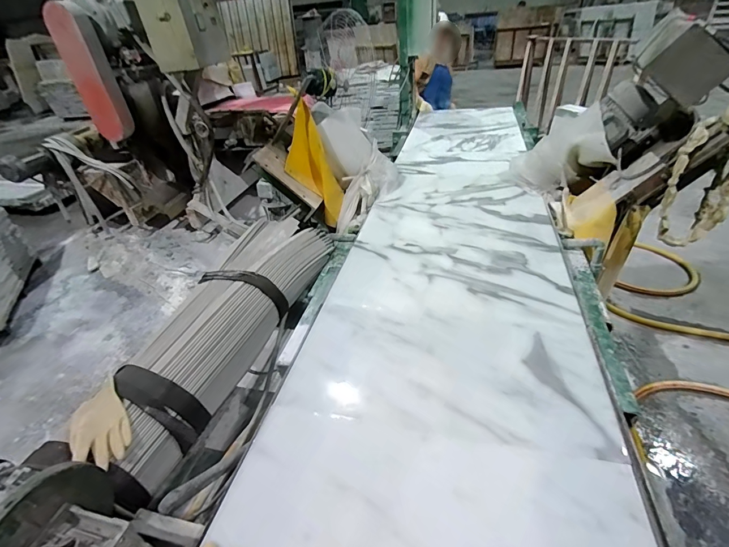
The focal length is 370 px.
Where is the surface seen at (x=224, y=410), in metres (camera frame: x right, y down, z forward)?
(-0.430, 0.423, 1.147)

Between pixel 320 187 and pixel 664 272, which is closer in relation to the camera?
pixel 320 187

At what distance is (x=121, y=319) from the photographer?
2.074m

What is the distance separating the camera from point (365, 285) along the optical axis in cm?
99.1

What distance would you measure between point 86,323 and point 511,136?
2.517 metres

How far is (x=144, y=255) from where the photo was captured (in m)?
2.555

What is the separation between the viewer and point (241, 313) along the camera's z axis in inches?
40.90

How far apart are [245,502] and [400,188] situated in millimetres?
1213

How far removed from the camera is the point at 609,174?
120.8 cm

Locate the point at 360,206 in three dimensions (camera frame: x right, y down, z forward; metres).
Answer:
(-0.014, -0.261, 1.457)

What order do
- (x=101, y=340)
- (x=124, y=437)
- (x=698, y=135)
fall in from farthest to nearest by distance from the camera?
(x=101, y=340) > (x=698, y=135) > (x=124, y=437)

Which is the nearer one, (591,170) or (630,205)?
(630,205)

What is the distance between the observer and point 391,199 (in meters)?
1.450

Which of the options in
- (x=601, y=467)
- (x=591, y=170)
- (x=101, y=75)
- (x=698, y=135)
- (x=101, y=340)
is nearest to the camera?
(x=601, y=467)

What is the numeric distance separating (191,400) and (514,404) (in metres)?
0.713

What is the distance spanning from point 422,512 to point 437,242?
2.525 ft

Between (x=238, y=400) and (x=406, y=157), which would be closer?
(x=238, y=400)

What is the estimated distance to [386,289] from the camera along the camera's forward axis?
972 mm

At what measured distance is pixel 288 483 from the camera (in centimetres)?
59.1

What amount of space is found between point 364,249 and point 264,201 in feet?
4.211

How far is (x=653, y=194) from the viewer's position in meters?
1.088

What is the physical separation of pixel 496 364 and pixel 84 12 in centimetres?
264.7

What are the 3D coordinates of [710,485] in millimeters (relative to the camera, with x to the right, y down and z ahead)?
(1138, 698, 1224)
